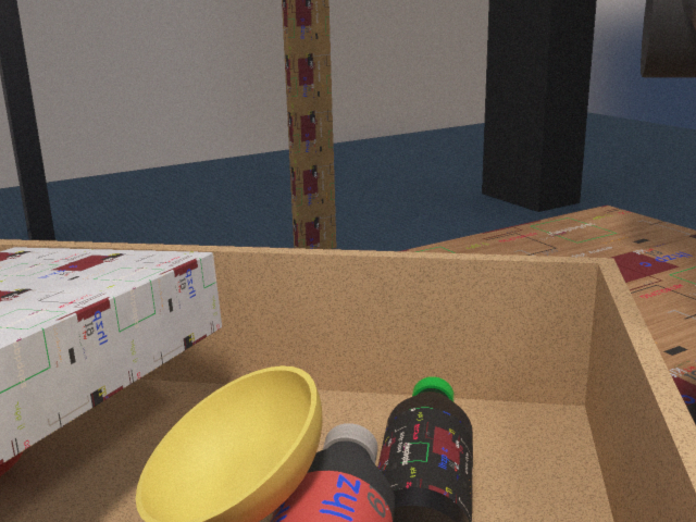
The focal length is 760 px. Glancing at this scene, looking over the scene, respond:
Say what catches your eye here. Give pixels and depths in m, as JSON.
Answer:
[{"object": "box", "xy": [29, 347], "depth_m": 0.375}, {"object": "bottle", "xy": [430, 456], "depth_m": 0.431}, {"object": "bowl", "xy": [235, 451], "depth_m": 0.401}]

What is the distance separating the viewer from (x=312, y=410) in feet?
1.14

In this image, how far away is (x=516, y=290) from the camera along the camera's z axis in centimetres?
56.4

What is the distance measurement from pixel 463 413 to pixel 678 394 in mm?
151

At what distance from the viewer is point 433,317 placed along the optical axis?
1.909ft

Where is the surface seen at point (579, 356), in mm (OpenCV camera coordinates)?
(174, 72, 574)

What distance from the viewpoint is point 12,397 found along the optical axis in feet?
1.20

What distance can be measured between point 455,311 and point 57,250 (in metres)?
0.30

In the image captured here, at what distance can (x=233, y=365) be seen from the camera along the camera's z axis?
625mm

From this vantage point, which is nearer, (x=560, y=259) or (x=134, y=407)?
(x=560, y=259)

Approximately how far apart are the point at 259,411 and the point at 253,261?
0.664 feet

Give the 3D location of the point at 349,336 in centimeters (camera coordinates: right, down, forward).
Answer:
(0.1, 5.9, 59.9)

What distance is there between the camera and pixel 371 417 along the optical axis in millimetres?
579

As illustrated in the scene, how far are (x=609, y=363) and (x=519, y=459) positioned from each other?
92mm

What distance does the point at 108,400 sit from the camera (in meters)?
0.61

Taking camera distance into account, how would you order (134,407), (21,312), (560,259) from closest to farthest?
(21,312) < (560,259) < (134,407)

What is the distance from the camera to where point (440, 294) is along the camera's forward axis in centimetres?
57.5

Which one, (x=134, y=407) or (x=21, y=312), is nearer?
(x=21, y=312)
